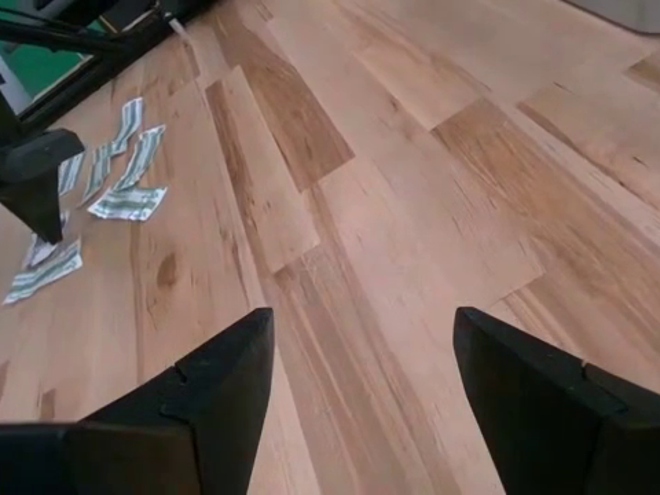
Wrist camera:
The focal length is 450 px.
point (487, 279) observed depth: 200 millimetres
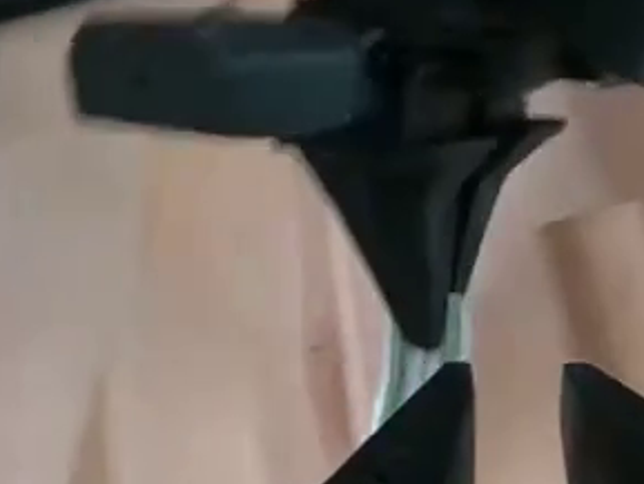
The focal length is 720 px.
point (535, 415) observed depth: 257 millimetres
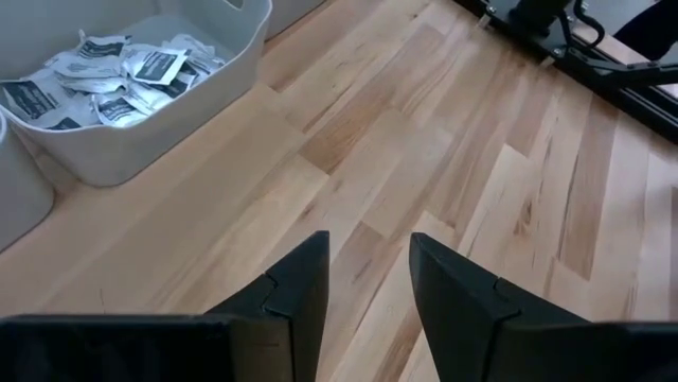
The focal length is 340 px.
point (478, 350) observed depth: 65 millimetres
